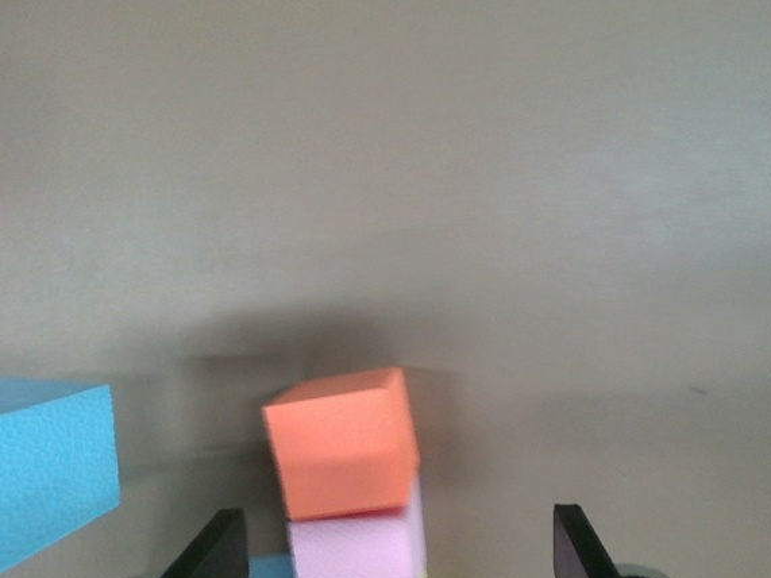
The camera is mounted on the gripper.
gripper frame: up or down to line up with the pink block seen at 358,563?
You'd move down.
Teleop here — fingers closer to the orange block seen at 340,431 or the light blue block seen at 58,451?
That would be the orange block.
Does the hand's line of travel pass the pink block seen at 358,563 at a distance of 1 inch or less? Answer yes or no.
no
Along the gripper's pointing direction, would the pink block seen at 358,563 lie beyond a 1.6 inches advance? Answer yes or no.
yes
